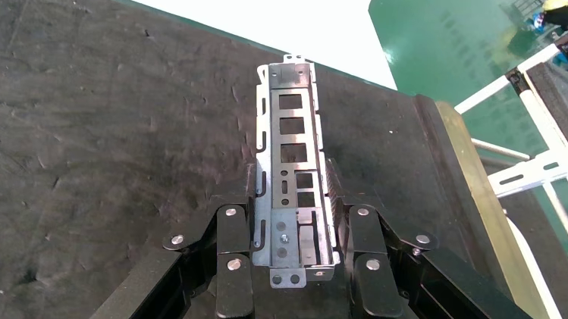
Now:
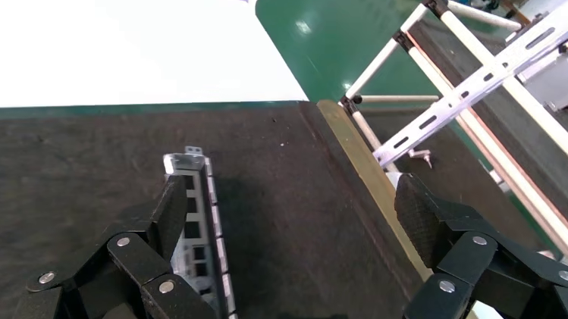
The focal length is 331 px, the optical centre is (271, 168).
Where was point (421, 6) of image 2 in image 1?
[551, 48]
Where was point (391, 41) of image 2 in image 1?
[501, 78]
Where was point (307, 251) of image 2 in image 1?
hidden
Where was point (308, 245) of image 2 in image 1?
hidden
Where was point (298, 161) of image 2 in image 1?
[405, 155]
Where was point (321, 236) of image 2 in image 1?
hidden
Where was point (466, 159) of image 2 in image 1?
[545, 233]
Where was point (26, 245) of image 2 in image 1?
[102, 132]
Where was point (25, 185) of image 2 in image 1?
[119, 72]
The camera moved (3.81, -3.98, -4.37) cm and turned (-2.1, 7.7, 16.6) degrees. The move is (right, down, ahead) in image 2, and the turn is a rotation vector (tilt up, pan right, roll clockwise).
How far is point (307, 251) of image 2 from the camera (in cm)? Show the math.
Match in image 1: hidden, so can't triangulate
Estimated depth ≈ 27.1 cm
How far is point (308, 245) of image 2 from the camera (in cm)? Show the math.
Match in image 1: hidden, so can't triangulate
Estimated depth ≈ 27.4 cm
